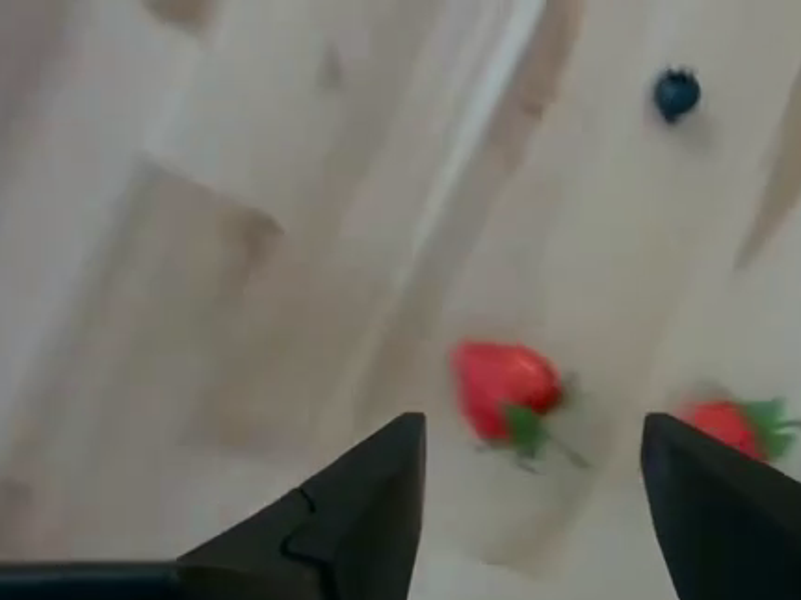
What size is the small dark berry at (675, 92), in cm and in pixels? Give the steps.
Actual size ≈ 1.7 cm
Opposite edges: (656, 107), (694, 78)
Size in pixels = √((694 − 656)² + (107 − 78)²) = 48 px
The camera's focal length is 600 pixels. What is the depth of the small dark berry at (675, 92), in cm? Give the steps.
Distance = focal length × actual size / size in pixels = 600 × 1.7 / 48 = 21.2 cm
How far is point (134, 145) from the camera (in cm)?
19.7
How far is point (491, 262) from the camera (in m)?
0.22
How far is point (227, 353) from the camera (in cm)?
20.9
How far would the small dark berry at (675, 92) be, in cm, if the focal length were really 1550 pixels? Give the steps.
Distance = focal length × actual size / size in pixels = 1550 × 1.7 / 48 = 54.9 cm
